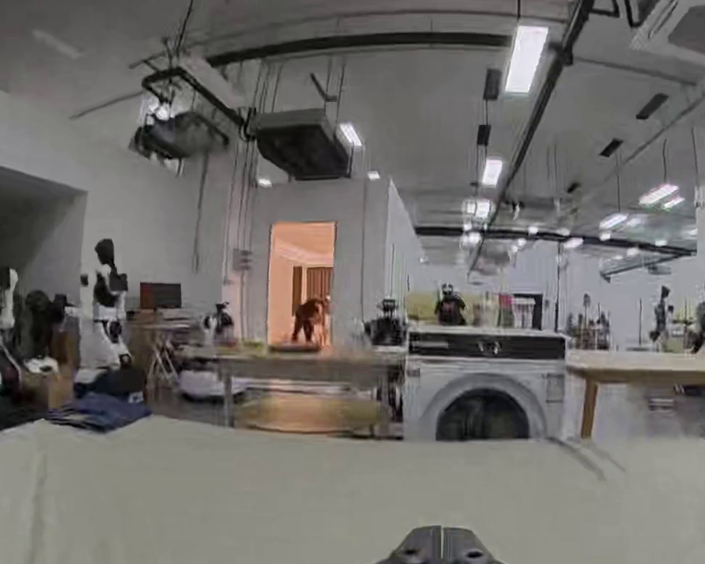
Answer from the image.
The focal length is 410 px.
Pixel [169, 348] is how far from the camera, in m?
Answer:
4.284 meters
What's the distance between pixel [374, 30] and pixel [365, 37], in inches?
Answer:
66.0 inches
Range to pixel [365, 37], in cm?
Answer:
386.6 centimeters
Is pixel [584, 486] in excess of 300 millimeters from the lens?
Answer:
yes
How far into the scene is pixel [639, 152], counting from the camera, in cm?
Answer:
644.9 centimeters
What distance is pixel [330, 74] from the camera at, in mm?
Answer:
6973 millimeters
